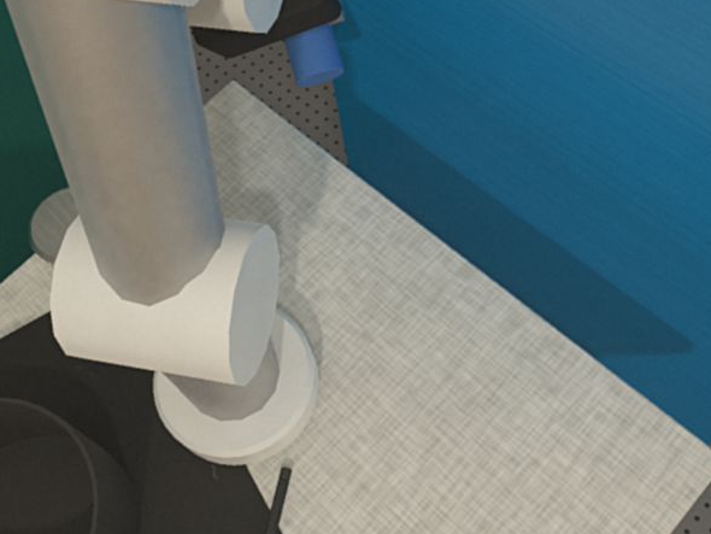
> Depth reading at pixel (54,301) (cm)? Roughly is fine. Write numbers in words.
Forty-seven centimetres
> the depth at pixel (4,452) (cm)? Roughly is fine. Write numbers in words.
Sixty-eight centimetres
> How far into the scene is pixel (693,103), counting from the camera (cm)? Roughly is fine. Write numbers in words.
Fifty-seven centimetres
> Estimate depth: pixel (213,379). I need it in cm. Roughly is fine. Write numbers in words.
Forty-nine centimetres
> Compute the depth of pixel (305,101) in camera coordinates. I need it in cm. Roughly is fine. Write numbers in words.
One hundred eighty-four centimetres
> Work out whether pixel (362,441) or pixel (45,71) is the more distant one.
Pixel (362,441)
